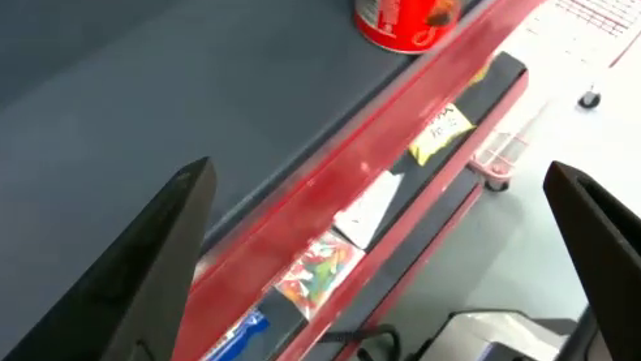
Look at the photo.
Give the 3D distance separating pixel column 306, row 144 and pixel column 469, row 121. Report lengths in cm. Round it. Straight line: 59 centimeters.
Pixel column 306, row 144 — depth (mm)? The camera is 225 millimeters from pixel column 306, row 144.
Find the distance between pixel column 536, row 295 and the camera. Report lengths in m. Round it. Roughly 1.12 meters from the viewpoint.
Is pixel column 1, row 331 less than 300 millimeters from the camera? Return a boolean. True
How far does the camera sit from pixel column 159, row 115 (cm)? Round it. Maybe 24 centimeters.
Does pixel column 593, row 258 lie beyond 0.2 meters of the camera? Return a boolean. False
